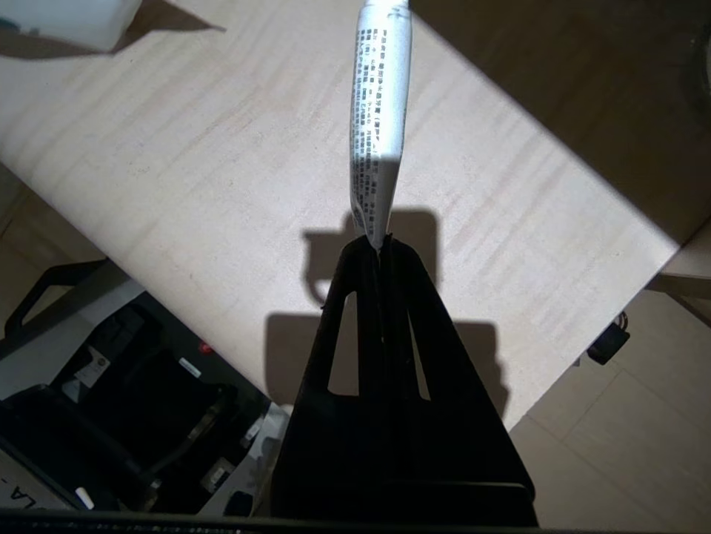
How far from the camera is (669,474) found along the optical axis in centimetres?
88.2

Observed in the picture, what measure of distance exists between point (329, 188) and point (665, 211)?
0.174 m

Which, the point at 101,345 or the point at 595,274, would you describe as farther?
the point at 101,345

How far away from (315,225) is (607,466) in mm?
891

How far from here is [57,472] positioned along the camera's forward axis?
37.9 cm

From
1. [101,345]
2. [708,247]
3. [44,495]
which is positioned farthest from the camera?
[101,345]

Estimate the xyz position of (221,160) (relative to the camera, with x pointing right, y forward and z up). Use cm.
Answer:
(-7.2, 25.1, 5.7)

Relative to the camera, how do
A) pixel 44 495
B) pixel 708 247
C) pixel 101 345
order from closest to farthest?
pixel 708 247, pixel 44 495, pixel 101 345

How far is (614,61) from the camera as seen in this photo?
24.7 cm

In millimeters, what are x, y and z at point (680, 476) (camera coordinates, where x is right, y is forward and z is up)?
(588, 880, -380)

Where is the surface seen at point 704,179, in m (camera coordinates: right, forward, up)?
(0.178, 0.249, 0.044)

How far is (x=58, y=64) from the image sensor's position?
9.78 inches

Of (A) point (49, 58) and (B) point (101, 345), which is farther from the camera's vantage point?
(B) point (101, 345)

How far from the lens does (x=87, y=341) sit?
78.7cm

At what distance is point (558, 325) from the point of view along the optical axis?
0.255 m

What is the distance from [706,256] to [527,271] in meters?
0.080

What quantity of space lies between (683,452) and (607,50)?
90.2cm

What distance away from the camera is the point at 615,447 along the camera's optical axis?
0.889 m

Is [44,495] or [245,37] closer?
[245,37]

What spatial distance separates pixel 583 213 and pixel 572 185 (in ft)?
0.051

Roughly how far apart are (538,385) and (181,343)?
0.645m

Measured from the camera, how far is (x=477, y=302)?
255 millimetres

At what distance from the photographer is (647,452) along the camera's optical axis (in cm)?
88.4
